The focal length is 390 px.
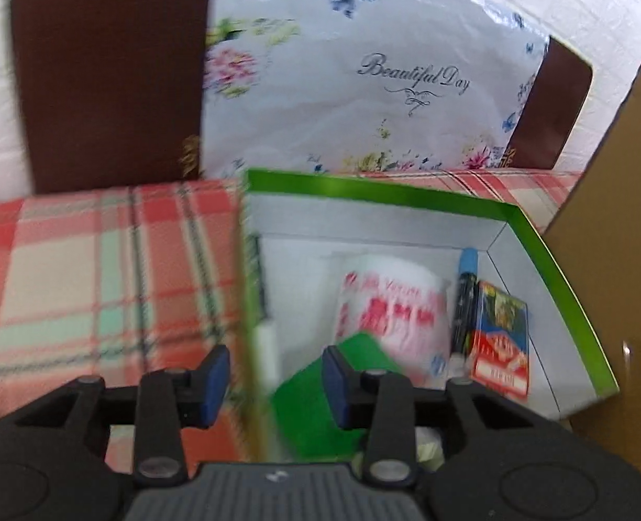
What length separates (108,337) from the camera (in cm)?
22.4

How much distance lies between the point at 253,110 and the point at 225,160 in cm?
6.0

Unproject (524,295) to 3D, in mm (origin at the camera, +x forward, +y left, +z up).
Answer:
(344, -200, -33)

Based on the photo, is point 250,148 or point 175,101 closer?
point 175,101

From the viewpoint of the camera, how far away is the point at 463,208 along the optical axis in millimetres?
345

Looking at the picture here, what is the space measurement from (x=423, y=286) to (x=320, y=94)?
0.209 metres

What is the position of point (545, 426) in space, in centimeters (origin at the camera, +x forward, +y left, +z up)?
(6.7, -4.8, -3.4)

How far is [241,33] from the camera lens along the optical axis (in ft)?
0.918

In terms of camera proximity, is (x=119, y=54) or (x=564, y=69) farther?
(x=564, y=69)

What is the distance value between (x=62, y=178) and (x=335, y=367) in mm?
318

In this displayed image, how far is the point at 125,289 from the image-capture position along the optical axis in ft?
0.834

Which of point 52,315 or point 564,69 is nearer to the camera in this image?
point 52,315

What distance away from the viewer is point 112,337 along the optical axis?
22.4 cm

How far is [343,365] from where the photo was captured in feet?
0.414

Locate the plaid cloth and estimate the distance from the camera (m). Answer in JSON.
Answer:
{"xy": [75, 267], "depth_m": 0.254}

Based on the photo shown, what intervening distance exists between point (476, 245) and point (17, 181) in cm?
46.4

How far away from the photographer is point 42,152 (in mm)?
274

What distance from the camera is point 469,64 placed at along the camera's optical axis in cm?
40.9
